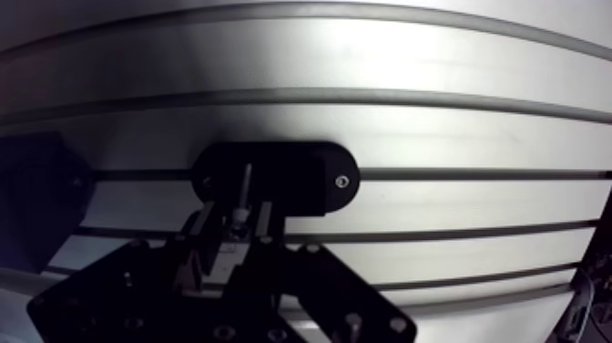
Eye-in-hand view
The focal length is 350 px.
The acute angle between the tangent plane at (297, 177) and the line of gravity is 53°.
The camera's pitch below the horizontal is 64°.
